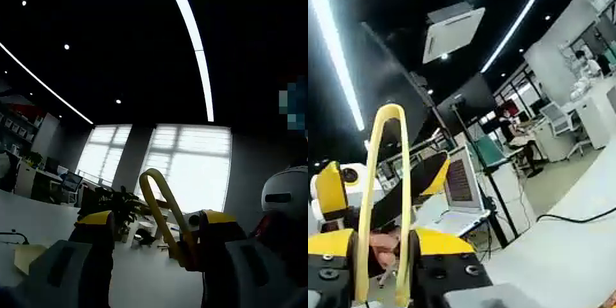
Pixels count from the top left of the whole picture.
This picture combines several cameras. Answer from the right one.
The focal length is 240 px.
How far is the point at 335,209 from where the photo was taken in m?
0.16

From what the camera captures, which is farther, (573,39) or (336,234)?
(573,39)

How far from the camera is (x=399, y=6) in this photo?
244.6cm

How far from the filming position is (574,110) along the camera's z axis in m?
3.44

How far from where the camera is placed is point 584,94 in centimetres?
355.7

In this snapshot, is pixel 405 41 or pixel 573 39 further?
pixel 573 39

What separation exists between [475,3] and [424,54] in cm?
114.8

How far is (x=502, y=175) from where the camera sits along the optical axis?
218.2 centimetres

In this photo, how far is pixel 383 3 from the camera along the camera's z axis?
7.403 feet

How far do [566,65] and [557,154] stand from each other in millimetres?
2573

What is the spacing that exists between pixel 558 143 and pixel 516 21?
2.24 meters

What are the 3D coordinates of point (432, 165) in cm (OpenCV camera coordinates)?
(-2.4, 1.0, 19.6)

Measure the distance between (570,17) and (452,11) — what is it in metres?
3.51

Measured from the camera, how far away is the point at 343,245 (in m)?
0.08

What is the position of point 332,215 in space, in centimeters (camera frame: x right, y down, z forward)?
(-9.4, 5.0, 16.1)

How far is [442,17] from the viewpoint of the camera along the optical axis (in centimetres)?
271.1

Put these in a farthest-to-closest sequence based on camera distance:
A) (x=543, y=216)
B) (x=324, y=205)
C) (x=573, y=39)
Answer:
(x=573, y=39) > (x=543, y=216) > (x=324, y=205)

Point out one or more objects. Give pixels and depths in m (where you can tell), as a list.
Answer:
- black cable (614, 209)
- white table (559, 261): 0.505 m
